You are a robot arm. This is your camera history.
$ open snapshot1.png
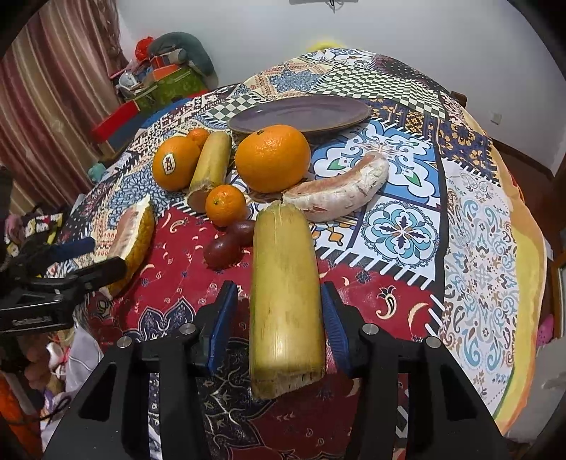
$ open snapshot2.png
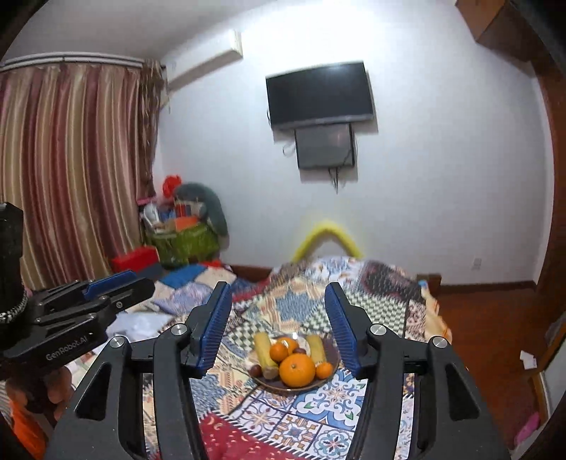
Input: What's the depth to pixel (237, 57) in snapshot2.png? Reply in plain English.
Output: Roughly 1389 millimeters from the viewpoint.
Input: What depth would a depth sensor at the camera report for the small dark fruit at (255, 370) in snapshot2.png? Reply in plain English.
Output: I'd estimate 365 millimeters.
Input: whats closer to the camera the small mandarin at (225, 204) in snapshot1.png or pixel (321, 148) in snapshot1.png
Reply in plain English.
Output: The small mandarin at (225, 204) in snapshot1.png is closer.
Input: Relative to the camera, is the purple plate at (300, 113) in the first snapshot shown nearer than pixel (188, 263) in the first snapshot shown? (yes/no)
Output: no
